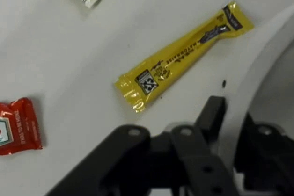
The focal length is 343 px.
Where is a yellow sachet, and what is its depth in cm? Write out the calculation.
Position in the image: (186, 54)
Edges: (124, 99), (241, 10)
Span in the image = √((241 - 124)² + (99 - 10)²) = 147 px
Physical span ≈ 11.0 cm
Distance from the camera = focal length × physical span / span in the image = 343 × 11.0 / 147 = 25.7 cm
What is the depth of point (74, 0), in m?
0.219
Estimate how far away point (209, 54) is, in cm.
26.2
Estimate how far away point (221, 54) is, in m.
0.265
